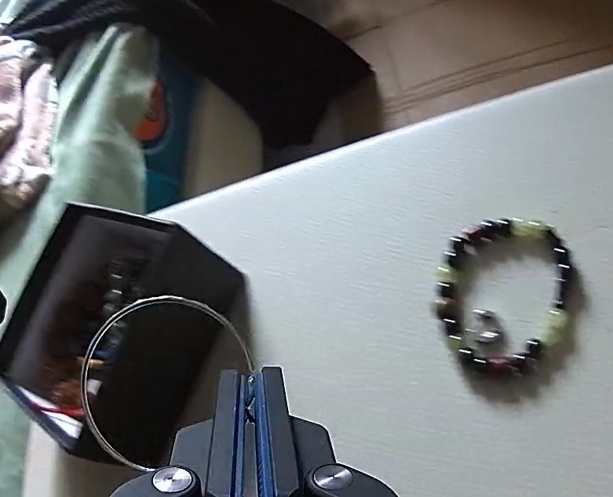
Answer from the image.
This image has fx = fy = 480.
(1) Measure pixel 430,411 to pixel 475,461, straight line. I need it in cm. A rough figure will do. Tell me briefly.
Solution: About 3 cm apart.
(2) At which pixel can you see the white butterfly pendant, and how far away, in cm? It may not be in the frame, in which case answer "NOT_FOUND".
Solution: NOT_FOUND
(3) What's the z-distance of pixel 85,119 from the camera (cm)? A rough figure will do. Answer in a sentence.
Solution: The camera is 46 cm from pixel 85,119.
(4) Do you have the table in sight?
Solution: yes
